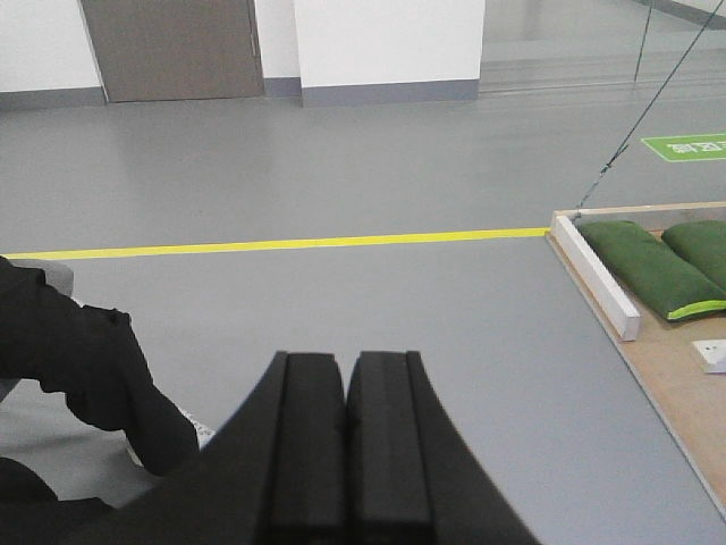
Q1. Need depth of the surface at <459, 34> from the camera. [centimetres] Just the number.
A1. 290.8

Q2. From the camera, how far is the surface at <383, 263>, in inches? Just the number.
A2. 69.3

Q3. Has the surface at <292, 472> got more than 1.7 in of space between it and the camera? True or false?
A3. True

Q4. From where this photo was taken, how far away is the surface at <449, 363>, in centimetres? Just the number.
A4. 137.2

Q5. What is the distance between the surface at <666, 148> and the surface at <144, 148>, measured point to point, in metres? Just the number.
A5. 2.355

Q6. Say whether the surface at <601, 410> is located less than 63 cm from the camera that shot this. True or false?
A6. False

